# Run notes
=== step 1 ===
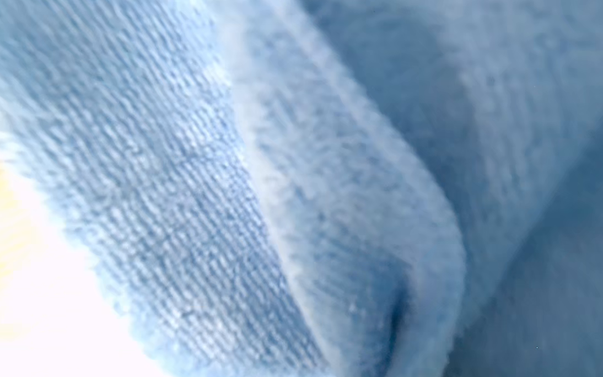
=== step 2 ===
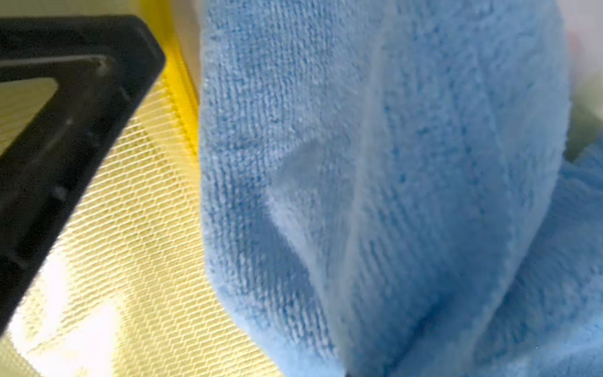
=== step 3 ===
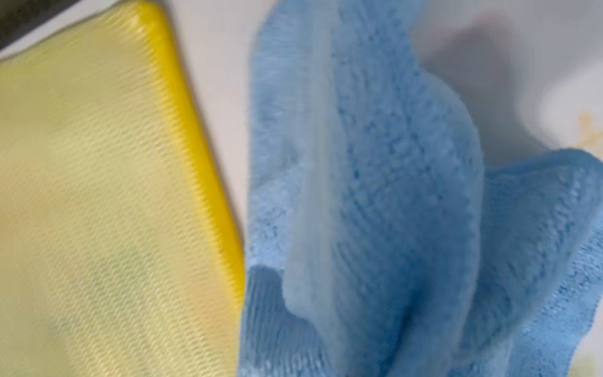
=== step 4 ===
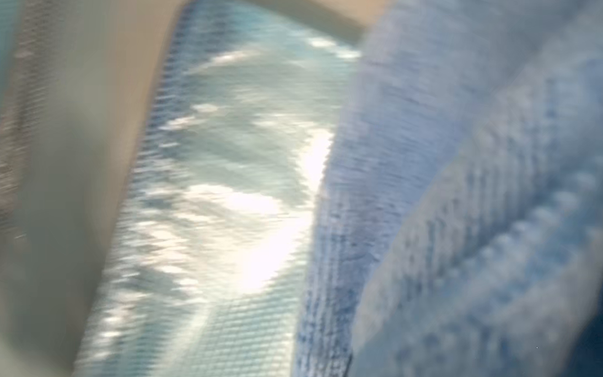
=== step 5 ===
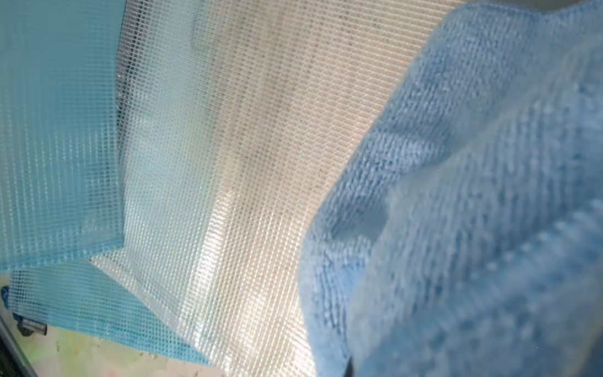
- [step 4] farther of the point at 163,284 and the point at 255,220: the point at 163,284
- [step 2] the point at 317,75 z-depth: 122 mm
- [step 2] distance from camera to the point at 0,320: 91 mm
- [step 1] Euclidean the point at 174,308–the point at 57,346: 63 mm
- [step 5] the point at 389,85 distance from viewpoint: 172 mm
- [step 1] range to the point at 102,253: 92 mm
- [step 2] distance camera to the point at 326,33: 122 mm
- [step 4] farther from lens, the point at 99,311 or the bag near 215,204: the point at 99,311
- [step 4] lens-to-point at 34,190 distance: 197 mm
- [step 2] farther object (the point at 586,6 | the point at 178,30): the point at 178,30
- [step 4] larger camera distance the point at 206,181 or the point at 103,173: the point at 103,173
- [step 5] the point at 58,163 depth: 264 mm
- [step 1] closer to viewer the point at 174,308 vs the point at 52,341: the point at 174,308
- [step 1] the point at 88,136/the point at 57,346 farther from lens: the point at 57,346
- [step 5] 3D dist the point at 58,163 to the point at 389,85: 215 mm
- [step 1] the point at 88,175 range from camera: 89 mm
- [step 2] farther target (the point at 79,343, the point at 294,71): the point at 79,343
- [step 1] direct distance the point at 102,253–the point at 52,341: 64 mm
